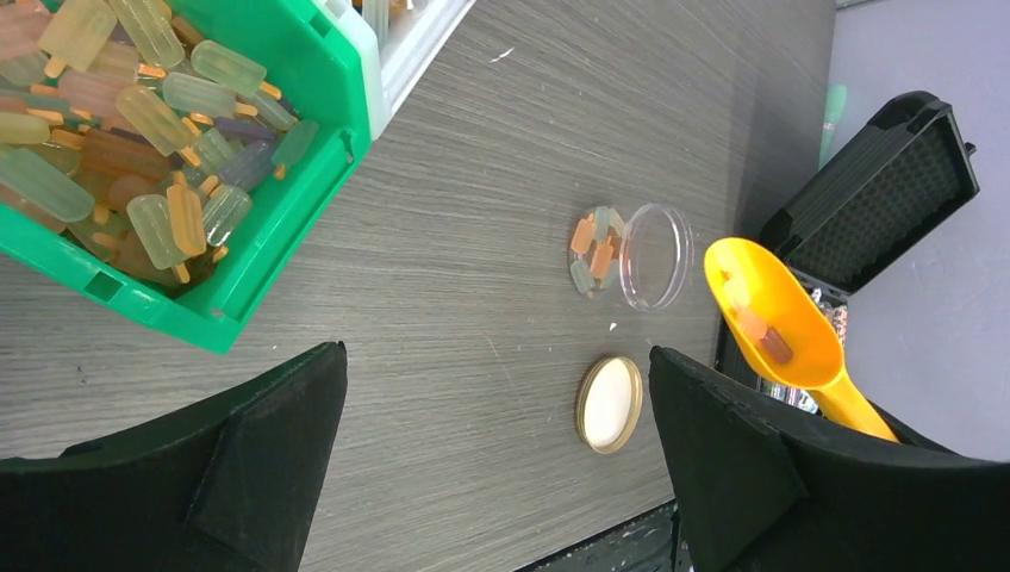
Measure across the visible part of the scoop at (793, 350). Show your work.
Real span ≈ 6.0 cm
Opposite edges: (761, 375), (830, 323)
Apparent span = √((830 - 761)² + (375 - 323)²) = 86 px
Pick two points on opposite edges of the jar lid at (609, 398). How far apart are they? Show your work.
Real span ≈ 8.7 cm
Opposite edges: (609, 358), (609, 452)
Apparent span = 452 - 358 = 94 px
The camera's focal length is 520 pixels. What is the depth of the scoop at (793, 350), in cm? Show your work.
Distance = focal length × real span / apparent span = 520 × 6.0 / 86 = 36.3 cm
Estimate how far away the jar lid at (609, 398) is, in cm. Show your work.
Distance = focal length × real span / apparent span = 520 × 8.7 / 94 = 48.1 cm
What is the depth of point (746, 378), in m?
0.579
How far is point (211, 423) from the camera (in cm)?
8.4
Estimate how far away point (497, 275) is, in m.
0.357
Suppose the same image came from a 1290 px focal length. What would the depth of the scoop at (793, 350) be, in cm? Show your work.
Distance = focal length × real span / apparent span = 1290 × 6.0 / 86 = 90.0 cm
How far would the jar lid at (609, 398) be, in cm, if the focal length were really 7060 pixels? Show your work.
Distance = focal length × real span / apparent span = 7060 × 8.7 / 94 = 653.4 cm
